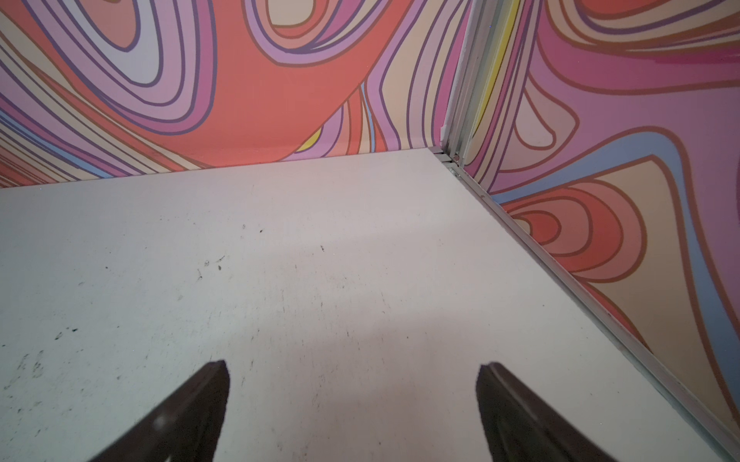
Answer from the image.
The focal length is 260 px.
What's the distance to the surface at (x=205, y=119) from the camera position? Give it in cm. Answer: 36.7 centimetres
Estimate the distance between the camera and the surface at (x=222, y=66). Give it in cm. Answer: 33.8 centimetres
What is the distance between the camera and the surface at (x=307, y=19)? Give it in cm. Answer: 33.2 centimetres
